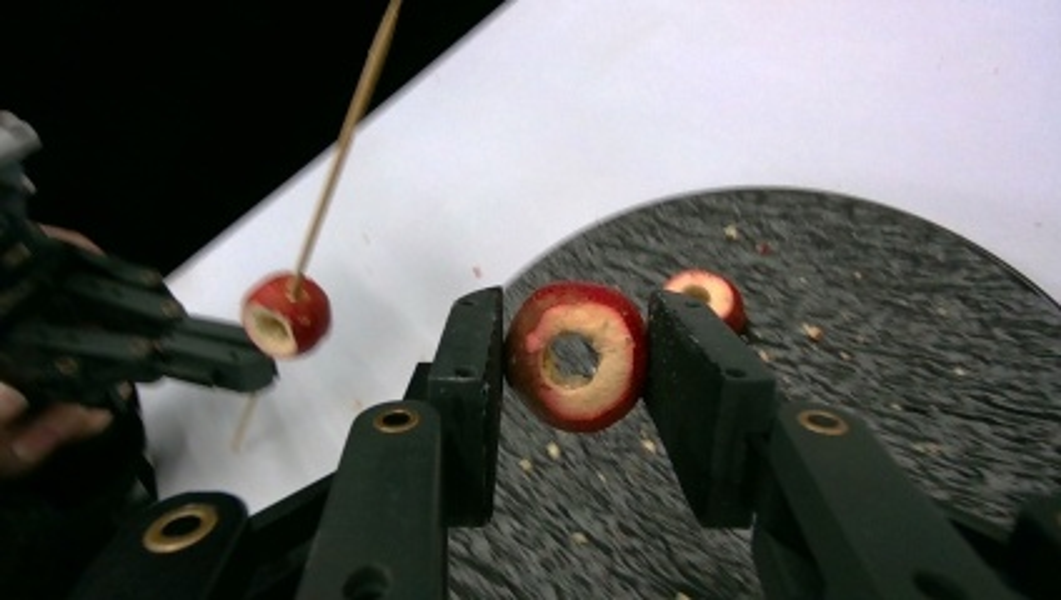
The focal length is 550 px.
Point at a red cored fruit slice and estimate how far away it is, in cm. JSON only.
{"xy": [576, 313], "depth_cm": 9.8}
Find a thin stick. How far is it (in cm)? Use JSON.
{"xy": [241, 431], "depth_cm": 29.7}
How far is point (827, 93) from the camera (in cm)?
26.8
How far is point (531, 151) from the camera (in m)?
0.346
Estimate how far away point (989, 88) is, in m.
0.229
